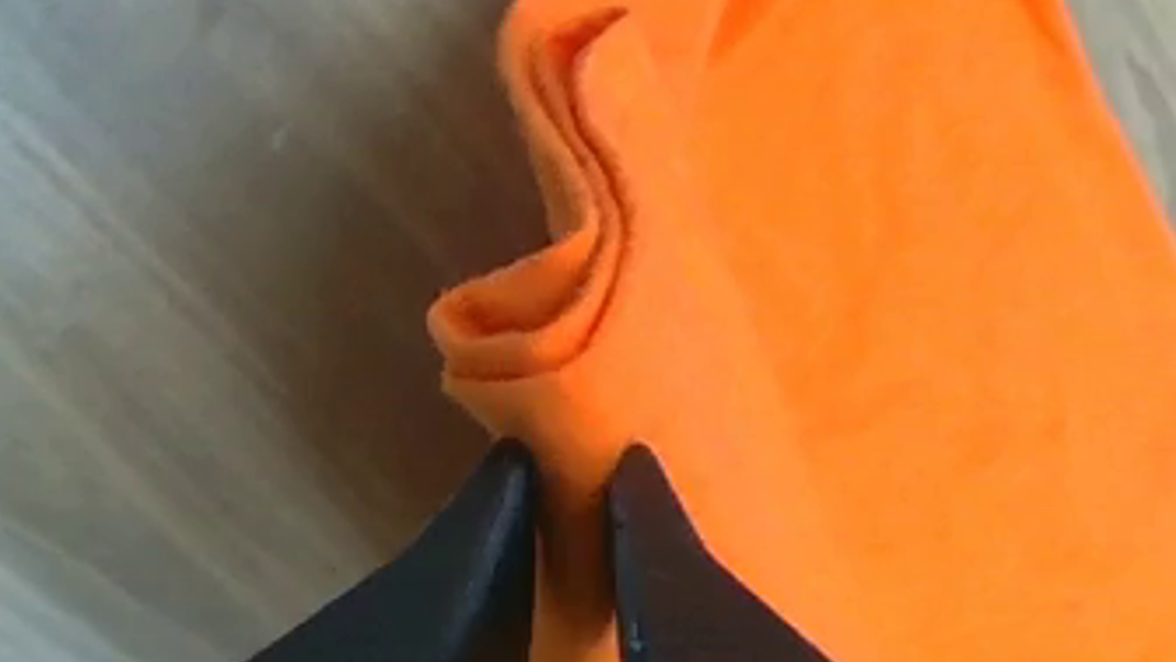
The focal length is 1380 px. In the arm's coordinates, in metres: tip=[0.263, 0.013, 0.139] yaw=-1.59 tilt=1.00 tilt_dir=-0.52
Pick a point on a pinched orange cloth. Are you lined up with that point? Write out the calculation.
Pinched orange cloth: at (862, 267)
Where the gripper would land, going straight down: (563, 475)
Error right in the image ≈ 0.172 m
Error up in the image ≈ 0.019 m
Image right, in the arm's axes = (cos(yaw), sin(yaw)) = (cos(-1.59), sin(-1.59)) = (-0.019, -1.000)
Image up, in the arm's axes = (-sin(yaw), cos(yaw)) = (1.000, -0.019)
Move = error right * image right + error up * image up = 0.172 * (-0.019, -1.000) + 0.019 * (1.000, -0.019) = (0.016, -0.172) m
Target = tip + move = (0.263, 0.013) + (0.016, -0.172) = (0.279, -0.159) m
Distance to move = sqrt(0.016^2 + (-0.172)^2) = 0.173 m
Lined up (within 0.02 m)? 0.173 >= 0.02, so no
